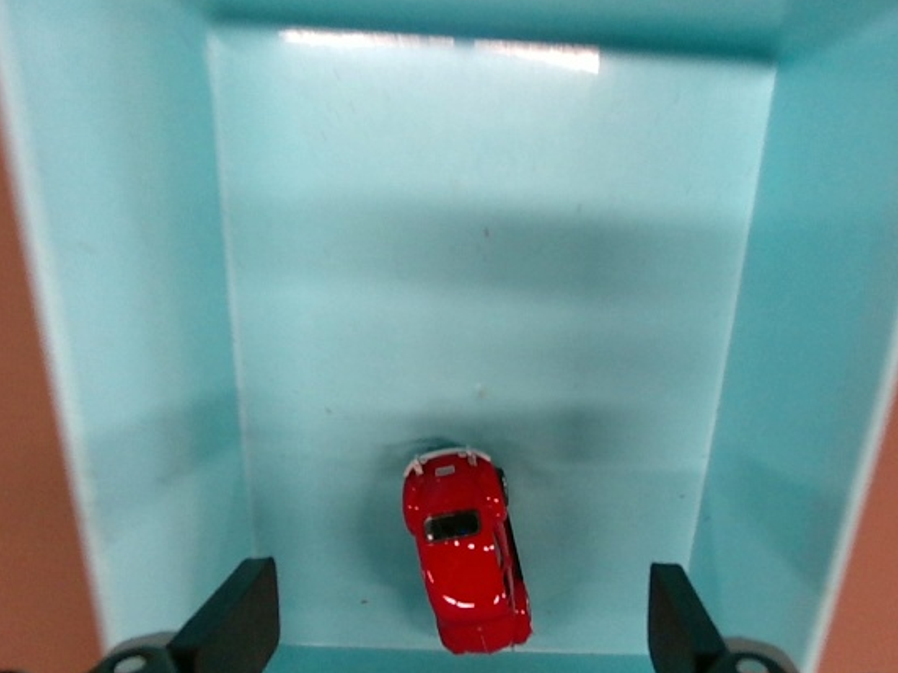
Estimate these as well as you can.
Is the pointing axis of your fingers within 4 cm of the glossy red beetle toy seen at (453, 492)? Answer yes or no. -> Yes
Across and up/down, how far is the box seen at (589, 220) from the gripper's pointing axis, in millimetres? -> Right 44 mm and up 101 mm
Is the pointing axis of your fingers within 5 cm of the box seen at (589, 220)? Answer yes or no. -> No
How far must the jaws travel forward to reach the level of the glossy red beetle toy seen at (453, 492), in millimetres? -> 98 mm
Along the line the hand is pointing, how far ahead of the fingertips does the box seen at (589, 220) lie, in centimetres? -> 11.0 cm
